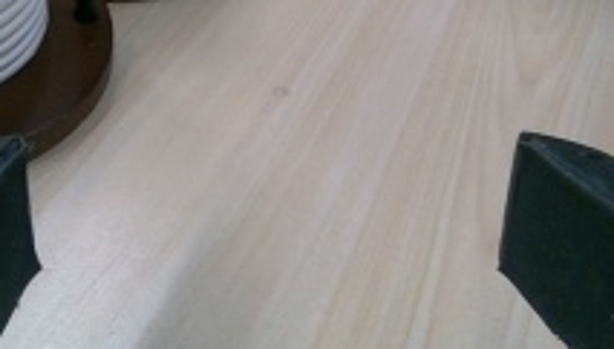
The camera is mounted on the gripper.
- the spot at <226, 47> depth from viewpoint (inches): 9
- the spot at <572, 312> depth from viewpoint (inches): 4
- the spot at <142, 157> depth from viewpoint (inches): 7
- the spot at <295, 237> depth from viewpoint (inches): 7
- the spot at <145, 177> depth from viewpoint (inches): 7
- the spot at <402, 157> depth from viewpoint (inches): 8
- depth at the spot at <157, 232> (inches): 7
